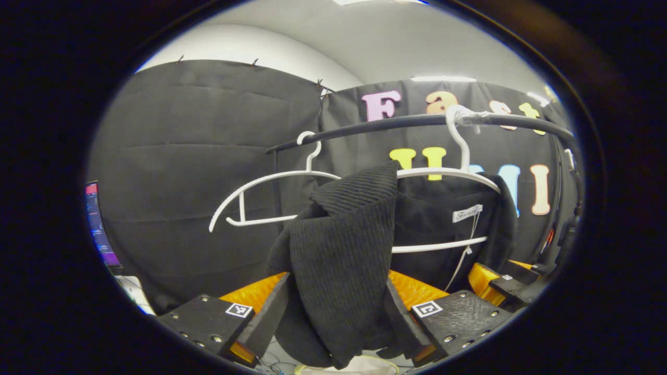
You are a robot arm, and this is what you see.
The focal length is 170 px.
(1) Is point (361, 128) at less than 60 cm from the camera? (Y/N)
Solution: Y
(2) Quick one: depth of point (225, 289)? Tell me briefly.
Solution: Relative to the camera, point (225, 289) sits at a depth of 65.2 cm.
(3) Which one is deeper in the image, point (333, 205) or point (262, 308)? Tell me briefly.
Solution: Of point (262, 308) and point (333, 205), the one with the larger depth is point (333, 205).
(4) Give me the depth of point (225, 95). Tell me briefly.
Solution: In this image, the depth of point (225, 95) is roughly 65.6 cm.
